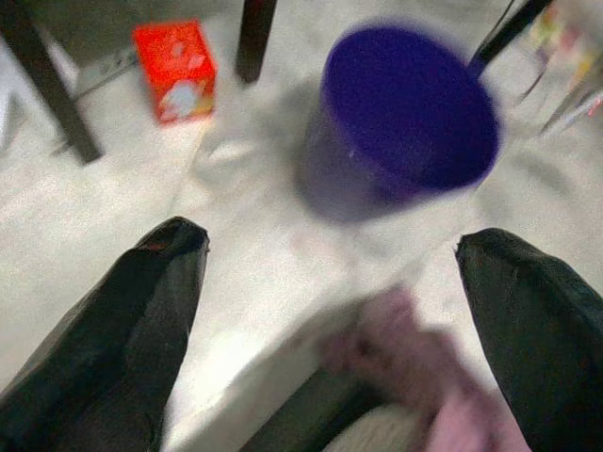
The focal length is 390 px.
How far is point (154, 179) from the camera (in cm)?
69.8
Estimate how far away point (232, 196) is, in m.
0.731
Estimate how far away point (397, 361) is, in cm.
42.1
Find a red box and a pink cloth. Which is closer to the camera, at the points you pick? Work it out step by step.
Red box: pixel (174, 70), depth: about 63.8 cm
Pink cloth: pixel (405, 378), depth: about 38.8 cm
Compare the depths: 38.8 < 63.8
Closer: pink cloth
